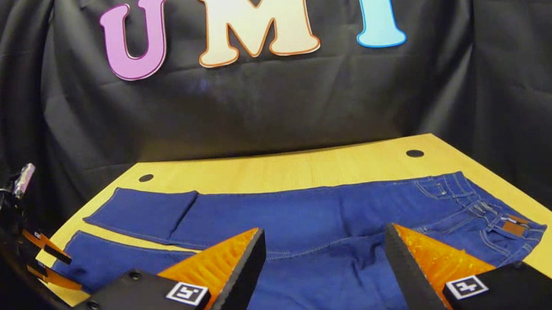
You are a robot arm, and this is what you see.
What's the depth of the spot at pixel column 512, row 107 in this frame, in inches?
19.0 inches

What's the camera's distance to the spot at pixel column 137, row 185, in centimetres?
66.7 centimetres

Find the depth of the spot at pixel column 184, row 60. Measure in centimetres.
64.3 centimetres

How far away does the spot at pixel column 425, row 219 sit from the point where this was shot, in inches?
14.0 inches

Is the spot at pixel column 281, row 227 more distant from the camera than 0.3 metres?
yep

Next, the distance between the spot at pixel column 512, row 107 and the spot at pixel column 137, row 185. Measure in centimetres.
123.9 centimetres

